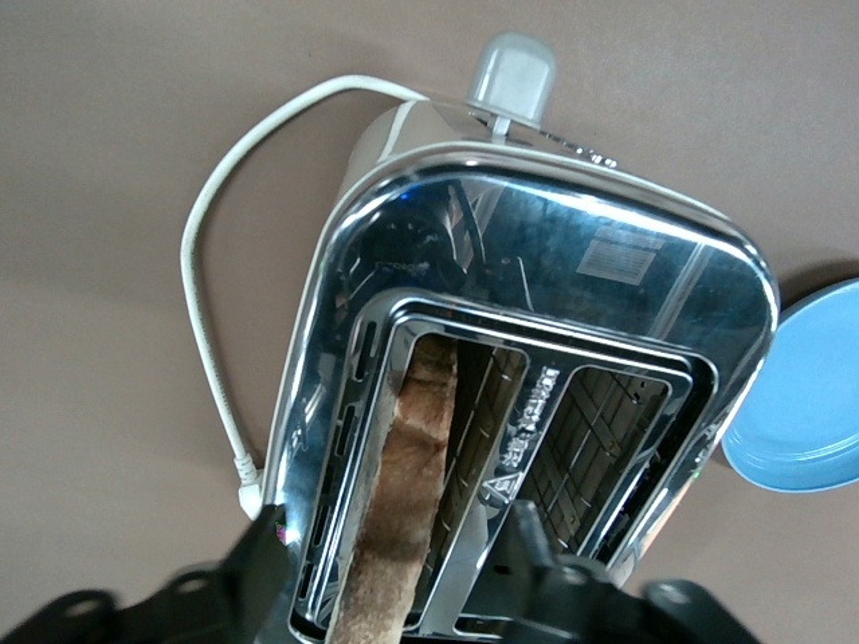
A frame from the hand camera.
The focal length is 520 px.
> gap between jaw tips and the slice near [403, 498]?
0.031 m
